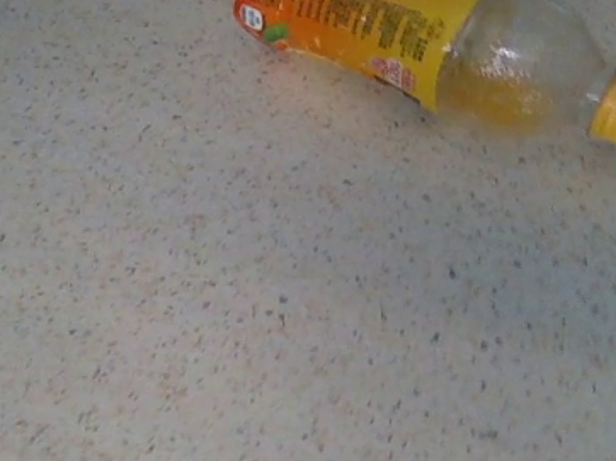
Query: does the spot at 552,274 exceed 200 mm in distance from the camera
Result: Yes
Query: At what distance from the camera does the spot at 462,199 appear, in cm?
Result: 32.9 cm.
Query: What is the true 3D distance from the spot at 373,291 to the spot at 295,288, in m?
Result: 0.037 m or so.
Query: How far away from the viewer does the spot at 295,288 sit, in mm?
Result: 320 mm, roughly.
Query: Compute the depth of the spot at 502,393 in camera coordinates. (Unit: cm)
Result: Approximately 28.2 cm.
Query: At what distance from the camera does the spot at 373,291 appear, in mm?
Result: The camera is 313 mm from the spot at 373,291.
